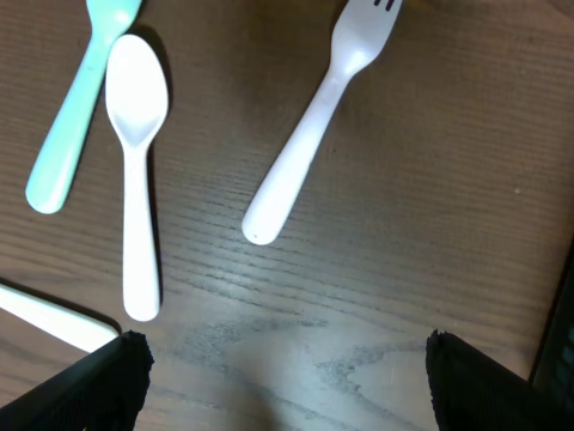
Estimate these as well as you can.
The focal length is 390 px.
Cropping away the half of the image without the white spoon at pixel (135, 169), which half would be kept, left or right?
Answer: Left.
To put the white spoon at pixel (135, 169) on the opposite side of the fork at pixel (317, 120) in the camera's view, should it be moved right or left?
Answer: Right.
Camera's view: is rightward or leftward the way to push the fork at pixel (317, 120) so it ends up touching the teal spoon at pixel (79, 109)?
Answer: Leftward.
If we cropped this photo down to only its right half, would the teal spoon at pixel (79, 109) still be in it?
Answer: No.
